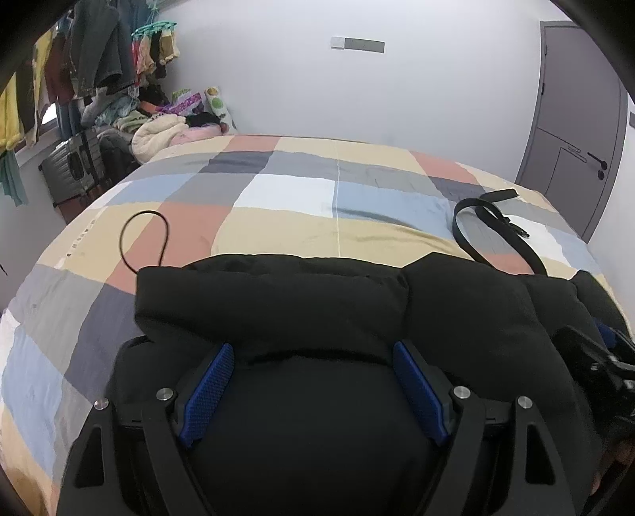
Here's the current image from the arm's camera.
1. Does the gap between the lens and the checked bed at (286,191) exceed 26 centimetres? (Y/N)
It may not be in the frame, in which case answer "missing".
Y
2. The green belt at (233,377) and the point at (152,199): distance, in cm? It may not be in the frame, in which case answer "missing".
missing
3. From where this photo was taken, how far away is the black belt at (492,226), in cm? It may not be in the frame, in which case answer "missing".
I'd say 41.6 centimetres.
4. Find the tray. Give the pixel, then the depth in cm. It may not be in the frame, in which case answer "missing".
missing
